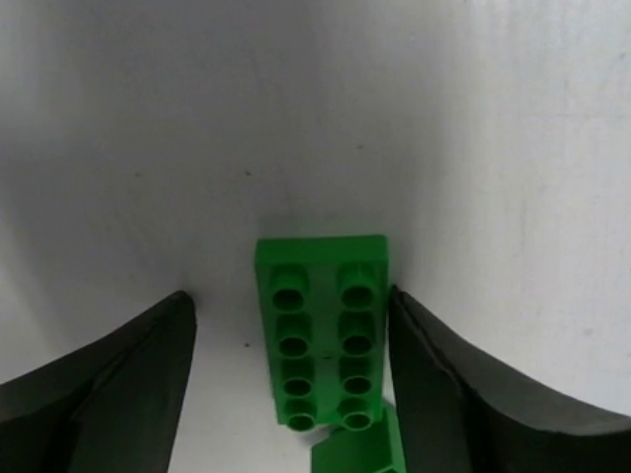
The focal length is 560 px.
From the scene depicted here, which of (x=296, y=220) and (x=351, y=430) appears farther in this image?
(x=351, y=430)

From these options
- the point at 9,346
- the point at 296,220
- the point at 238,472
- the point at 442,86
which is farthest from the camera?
the point at 238,472

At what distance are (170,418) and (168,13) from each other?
0.085m

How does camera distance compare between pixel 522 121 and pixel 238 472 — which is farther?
pixel 238 472

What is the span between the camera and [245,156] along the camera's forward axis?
122 mm

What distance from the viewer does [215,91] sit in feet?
0.372

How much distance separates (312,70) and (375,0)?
1.8 centimetres

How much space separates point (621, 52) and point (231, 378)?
131 millimetres

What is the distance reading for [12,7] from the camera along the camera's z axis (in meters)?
0.103

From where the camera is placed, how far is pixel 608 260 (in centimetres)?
14.0

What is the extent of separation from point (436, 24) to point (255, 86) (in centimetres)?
3.7

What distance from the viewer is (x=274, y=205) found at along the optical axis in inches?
5.13

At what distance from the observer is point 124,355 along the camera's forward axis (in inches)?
3.83

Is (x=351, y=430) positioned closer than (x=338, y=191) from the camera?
No

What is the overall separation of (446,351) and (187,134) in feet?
0.226

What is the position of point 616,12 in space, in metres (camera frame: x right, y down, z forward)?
(0.056, -0.042, 0.104)

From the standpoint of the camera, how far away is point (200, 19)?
0.344ft

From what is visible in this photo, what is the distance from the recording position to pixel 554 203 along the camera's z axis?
0.130m

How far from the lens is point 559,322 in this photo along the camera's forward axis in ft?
0.504

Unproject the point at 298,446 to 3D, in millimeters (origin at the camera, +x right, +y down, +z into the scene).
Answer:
(-6, 72, 190)

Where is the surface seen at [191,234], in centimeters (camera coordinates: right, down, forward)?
(-3.0, -0.1, 13.5)

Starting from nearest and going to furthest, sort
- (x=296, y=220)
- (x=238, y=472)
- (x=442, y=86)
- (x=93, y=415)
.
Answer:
1. (x=93, y=415)
2. (x=442, y=86)
3. (x=296, y=220)
4. (x=238, y=472)
